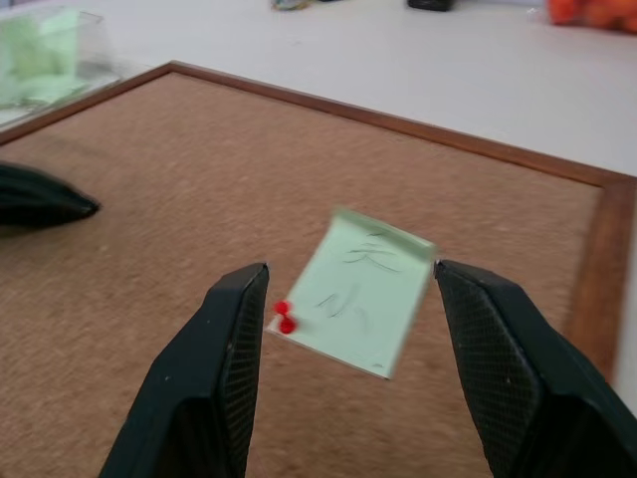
- Camera-to-green note seen at 358,290 range?
1: 0.171 meters
2: 0.272 meters
3: 0.432 meters
- 1
- Point 539,166 or point 39,400, which one's closer?
1: point 39,400
2: point 539,166
- 1
- Kindly provide the distance between the green note seen at 358,290 and point 22,217.
1: 0.177 meters
2: 0.095 meters
- 1
- Which would the camera see as farther away: point 85,285 or point 463,175?
1: point 85,285
2: point 463,175
- 2
- Point 539,166 to point 463,175, how far?
1: 0.219 meters
2: 0.048 meters
3: 0.103 meters
- 2
- What's farther from the viewpoint: point 22,217 or point 93,301?
1: point 22,217
2: point 93,301
- 1
- Report the depth value at point 587,260.
1: 0.111 meters
2: 0.044 meters
3: 0.070 meters
4: 0.177 meters
- 4
